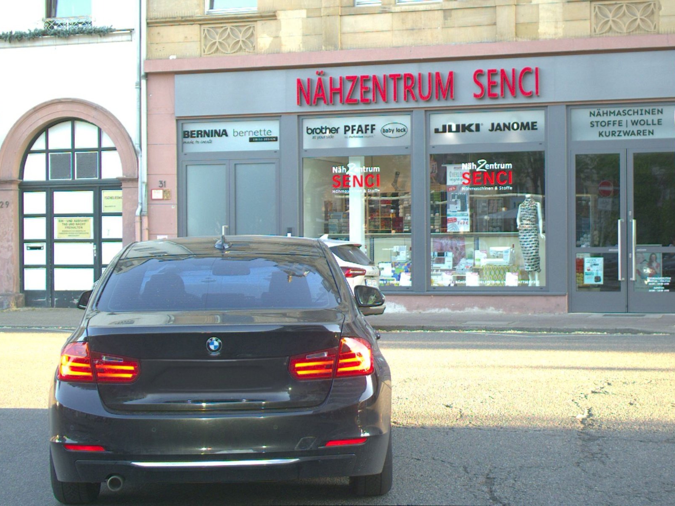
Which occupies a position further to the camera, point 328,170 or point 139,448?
point 328,170

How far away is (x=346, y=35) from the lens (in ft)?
84.4

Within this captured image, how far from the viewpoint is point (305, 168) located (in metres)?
26.0

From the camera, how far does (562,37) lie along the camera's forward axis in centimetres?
2447

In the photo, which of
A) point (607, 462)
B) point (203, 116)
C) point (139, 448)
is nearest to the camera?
point (139, 448)

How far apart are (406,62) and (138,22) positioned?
17.6 feet

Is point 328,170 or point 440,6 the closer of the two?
point 440,6

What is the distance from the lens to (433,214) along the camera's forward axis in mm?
25326

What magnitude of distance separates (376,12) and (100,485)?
19640mm

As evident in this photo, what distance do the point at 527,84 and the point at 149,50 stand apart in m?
7.28

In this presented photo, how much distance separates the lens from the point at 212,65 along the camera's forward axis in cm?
2644

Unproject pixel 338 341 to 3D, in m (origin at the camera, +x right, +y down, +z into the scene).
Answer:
(0.01, 0.41, 6.73)

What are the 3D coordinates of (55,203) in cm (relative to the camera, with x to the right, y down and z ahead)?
(-546, -96, 2813)

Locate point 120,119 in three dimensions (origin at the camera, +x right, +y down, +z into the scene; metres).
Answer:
(-4.09, -2.50, 27.33)

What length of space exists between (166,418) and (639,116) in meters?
18.6

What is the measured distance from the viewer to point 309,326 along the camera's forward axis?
6982mm

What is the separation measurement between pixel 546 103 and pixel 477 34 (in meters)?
1.73

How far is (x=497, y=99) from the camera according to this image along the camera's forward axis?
24752mm

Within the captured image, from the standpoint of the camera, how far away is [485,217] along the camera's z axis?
1122 inches

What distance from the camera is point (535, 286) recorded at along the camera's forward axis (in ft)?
85.0

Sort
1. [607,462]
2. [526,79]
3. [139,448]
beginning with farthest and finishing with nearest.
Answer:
[526,79] → [607,462] → [139,448]

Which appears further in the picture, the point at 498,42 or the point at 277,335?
the point at 498,42

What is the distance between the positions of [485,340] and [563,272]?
5888mm
